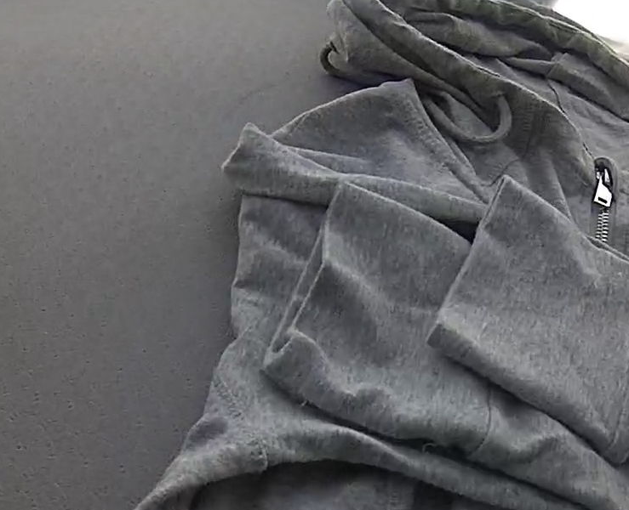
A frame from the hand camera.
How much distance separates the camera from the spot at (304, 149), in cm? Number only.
31.1
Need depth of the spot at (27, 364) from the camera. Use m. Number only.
0.225
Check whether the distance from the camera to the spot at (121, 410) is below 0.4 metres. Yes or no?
Yes
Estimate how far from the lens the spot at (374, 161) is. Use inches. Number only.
12.3
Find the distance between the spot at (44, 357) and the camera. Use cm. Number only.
22.8
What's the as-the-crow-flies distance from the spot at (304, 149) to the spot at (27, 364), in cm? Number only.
16.3
